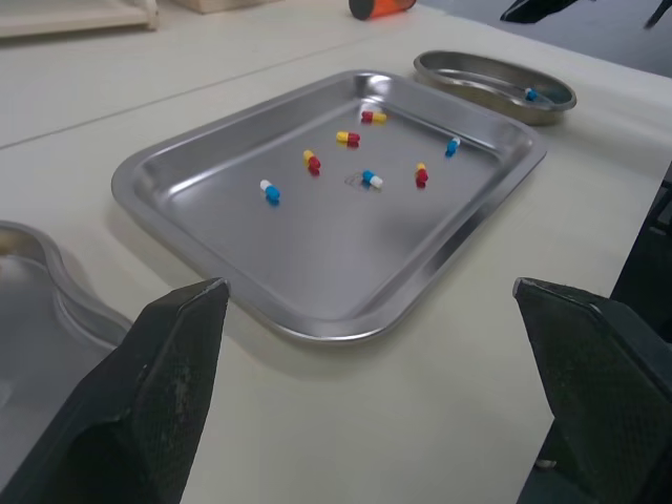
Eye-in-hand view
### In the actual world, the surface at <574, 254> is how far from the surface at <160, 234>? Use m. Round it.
0.27 m.

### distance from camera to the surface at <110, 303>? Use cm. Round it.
21 cm.

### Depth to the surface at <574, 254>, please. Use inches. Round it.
11 in.

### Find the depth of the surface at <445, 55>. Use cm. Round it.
50 cm.

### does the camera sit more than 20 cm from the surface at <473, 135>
Yep.

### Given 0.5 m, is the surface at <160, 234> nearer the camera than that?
Yep.

